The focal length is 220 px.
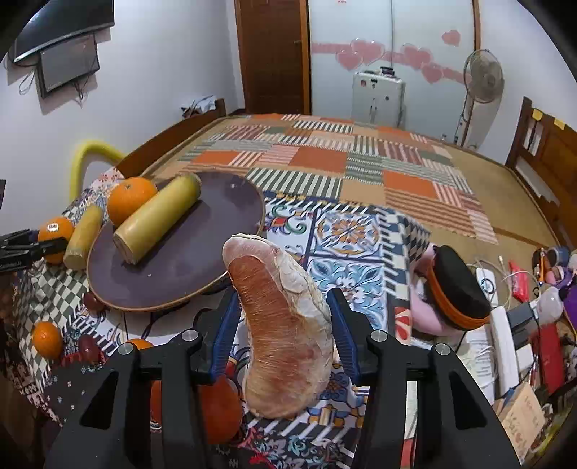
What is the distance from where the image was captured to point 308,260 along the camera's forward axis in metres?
0.18

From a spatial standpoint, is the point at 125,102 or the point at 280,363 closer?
the point at 280,363

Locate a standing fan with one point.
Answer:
[482, 81]

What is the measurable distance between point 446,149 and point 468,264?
803 mm

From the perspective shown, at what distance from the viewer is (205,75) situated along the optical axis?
1729 millimetres

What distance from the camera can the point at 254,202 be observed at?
8.22 inches

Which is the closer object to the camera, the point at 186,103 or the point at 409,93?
the point at 409,93

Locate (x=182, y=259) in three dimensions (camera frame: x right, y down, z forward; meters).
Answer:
(-0.086, 0.018, 0.180)

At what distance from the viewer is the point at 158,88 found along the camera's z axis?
4.108 ft

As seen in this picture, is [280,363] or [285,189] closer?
[280,363]

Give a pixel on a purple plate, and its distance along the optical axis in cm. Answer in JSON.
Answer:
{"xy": [188, 267], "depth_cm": 17.2}

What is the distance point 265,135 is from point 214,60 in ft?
5.98

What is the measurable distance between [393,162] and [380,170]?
0.356ft

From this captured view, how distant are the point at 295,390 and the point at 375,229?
0.17 m

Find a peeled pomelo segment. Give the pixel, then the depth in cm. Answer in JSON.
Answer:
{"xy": [284, 324], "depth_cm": 9.9}

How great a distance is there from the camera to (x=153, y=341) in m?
0.13

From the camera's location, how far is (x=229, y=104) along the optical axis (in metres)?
2.32

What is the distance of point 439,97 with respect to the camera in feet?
4.11

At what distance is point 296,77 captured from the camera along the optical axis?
2037 mm

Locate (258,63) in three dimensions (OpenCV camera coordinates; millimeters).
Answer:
(-277, -2082, 2024)
